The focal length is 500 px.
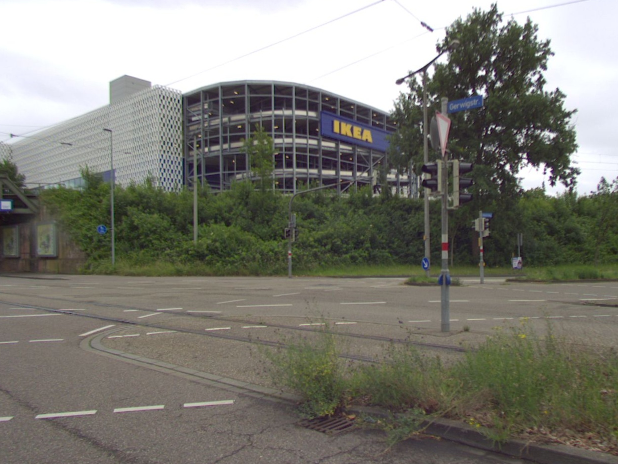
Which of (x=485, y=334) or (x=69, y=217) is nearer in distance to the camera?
(x=485, y=334)

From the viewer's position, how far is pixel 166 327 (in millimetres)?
10537

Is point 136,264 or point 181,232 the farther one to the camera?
point 181,232

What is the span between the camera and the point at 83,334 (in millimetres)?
10119

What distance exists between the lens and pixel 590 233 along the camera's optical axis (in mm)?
49016

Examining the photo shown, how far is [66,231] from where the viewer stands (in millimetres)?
39963

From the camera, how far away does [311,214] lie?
44003 mm

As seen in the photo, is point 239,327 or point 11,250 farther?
point 11,250

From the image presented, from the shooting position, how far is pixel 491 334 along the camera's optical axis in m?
8.88

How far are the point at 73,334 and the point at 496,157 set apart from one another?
3670cm

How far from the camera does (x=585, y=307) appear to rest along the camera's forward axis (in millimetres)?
14539

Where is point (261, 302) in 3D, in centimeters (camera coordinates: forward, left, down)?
(1555, 147, 214)

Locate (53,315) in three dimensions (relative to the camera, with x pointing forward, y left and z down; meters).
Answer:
(13.05, 6.49, 2.07)

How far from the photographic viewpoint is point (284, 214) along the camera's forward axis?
139ft

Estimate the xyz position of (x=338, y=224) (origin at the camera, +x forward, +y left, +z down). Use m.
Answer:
(41.97, -2.49, -0.58)

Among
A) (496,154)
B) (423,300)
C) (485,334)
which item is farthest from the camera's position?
(496,154)

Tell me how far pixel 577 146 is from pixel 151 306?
35.2 metres

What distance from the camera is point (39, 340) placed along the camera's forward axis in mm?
9230

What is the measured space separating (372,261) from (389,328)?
28.7 meters

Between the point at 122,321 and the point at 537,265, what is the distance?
39711mm

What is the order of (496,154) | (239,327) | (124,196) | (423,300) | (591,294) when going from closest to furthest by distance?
(239,327), (423,300), (591,294), (496,154), (124,196)

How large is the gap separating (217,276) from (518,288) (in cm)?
2012

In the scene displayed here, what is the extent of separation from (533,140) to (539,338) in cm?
3389
